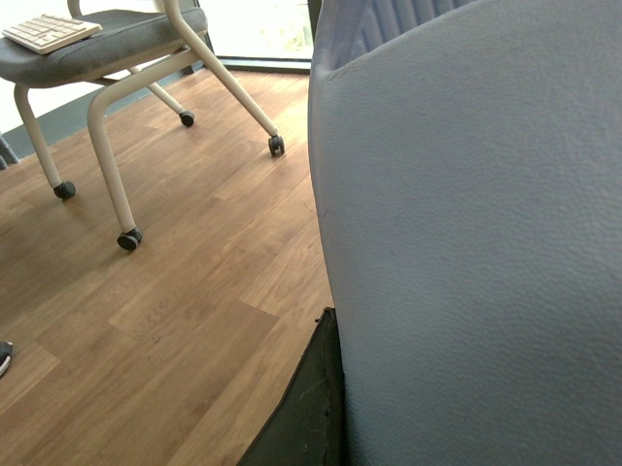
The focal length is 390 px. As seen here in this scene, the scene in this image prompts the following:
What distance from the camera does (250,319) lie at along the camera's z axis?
2.455ft

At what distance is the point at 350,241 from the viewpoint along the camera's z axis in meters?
0.072

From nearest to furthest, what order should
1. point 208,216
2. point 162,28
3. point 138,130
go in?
point 162,28
point 208,216
point 138,130

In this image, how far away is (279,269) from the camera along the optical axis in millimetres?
839

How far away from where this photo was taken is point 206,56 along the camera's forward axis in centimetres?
88.7

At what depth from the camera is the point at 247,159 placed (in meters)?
1.231

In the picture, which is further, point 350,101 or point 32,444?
point 32,444

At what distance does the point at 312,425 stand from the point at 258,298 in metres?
0.738

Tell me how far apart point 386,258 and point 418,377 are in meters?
0.020

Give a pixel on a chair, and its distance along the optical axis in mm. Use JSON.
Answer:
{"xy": [118, 58], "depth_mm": 794}

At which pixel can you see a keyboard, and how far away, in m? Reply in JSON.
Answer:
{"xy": [49, 32], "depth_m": 0.798}

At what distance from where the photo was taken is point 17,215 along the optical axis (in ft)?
3.973

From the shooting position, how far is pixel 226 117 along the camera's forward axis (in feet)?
4.935

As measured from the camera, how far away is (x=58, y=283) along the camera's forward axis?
0.925 metres

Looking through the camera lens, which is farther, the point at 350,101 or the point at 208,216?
the point at 208,216

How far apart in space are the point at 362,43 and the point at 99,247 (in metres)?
1.086

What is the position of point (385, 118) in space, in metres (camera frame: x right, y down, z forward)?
(0.013, -0.020, 0.066)

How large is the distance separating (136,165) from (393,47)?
4.661ft

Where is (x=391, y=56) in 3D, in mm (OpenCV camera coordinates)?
(14, -31, 66)
